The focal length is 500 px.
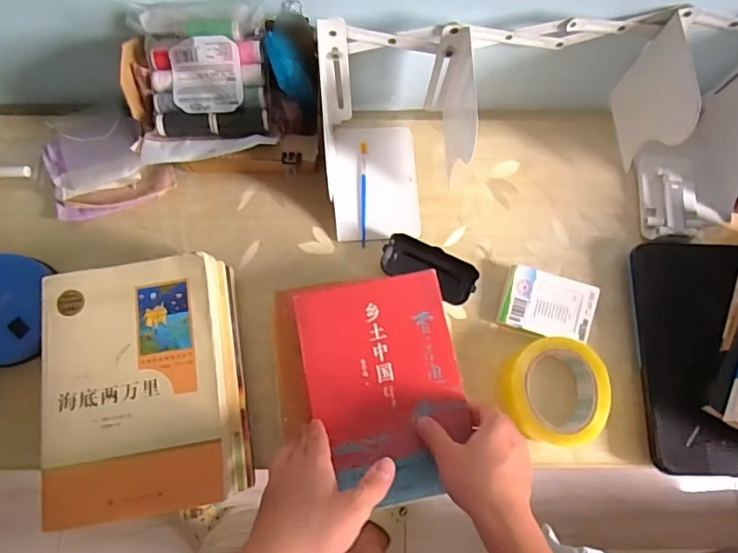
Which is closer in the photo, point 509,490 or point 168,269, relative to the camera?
point 509,490

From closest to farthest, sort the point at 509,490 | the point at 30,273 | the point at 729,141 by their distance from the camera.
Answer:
the point at 509,490 < the point at 30,273 < the point at 729,141

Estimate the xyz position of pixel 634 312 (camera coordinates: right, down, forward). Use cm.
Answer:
(30.1, 4.1, 57.1)

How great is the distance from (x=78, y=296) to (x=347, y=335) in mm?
270

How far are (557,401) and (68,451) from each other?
0.502 meters

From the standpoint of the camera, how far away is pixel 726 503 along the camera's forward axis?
1.210 meters

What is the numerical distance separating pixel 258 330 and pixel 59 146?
32.4 centimetres

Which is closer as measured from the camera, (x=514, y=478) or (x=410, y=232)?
(x=514, y=478)

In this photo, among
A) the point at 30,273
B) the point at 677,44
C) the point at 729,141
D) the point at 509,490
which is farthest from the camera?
the point at 729,141

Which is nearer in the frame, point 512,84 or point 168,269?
point 168,269

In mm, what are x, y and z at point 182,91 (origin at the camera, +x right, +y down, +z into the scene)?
(-181, -180, 488)

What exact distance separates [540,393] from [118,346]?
45.7 centimetres

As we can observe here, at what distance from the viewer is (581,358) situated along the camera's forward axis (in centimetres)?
53.8

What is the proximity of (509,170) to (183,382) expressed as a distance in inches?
17.76

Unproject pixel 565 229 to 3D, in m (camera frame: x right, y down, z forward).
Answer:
(0.241, -0.057, 0.617)

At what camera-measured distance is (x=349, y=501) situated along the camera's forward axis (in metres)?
0.371

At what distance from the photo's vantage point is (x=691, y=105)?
479mm

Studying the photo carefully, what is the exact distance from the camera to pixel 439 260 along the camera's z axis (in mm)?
582

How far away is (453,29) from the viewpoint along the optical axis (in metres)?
0.483

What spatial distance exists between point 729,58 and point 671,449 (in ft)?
1.423

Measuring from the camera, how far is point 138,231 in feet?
1.969

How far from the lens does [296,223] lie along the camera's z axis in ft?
2.000

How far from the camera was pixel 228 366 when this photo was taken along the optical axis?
512 mm
